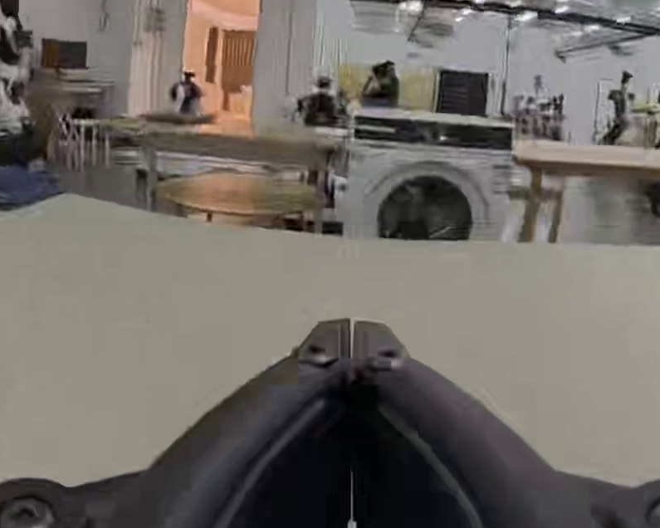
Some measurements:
Input: Is the spot at pixel (255, 80) more in the foreground than the spot at pixel (397, 7)?
Output: yes
Input: Checking: how far is the spot at pixel (21, 437) from my camera right now?
Output: 0.39 m
Input: The spot at pixel (522, 66) is how far from the camera?
Output: 7.43 m
